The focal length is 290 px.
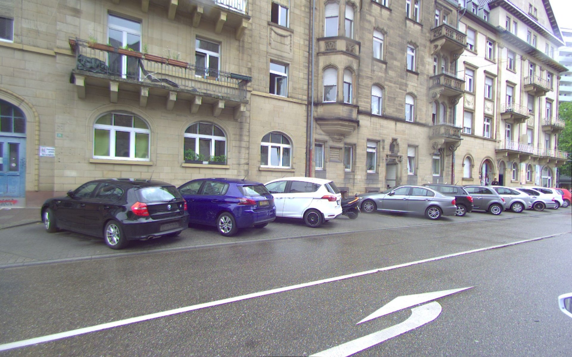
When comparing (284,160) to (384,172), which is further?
(384,172)

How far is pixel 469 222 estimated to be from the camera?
1214 cm

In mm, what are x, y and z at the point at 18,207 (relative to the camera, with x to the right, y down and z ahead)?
(-9255, 890, 10087)

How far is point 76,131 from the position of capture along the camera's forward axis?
10727mm

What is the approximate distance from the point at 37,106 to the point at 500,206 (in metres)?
21.6

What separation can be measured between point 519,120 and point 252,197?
3433 cm

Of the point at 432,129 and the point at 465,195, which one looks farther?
the point at 432,129

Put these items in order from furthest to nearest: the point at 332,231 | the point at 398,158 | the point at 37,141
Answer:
the point at 398,158 > the point at 37,141 > the point at 332,231

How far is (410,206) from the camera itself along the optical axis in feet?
43.1

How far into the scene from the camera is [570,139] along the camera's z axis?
65702mm

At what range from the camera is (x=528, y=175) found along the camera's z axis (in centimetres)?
3319

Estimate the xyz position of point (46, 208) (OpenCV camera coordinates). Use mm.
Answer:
(-6167, 697, 7473)

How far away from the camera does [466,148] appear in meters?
25.9

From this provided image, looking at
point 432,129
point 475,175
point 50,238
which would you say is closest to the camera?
point 50,238

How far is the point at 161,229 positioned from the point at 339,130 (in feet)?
42.4

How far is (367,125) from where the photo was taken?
63.3 ft

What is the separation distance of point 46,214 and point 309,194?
281 inches

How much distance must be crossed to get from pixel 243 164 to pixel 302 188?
5271 mm

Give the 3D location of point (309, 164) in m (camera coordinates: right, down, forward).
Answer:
(1.22, -0.91, 16.75)

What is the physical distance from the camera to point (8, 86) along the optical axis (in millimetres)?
10042

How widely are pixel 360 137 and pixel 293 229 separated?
11.8m

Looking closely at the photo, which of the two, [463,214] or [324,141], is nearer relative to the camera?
[463,214]

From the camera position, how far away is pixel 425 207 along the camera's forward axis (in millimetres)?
12882
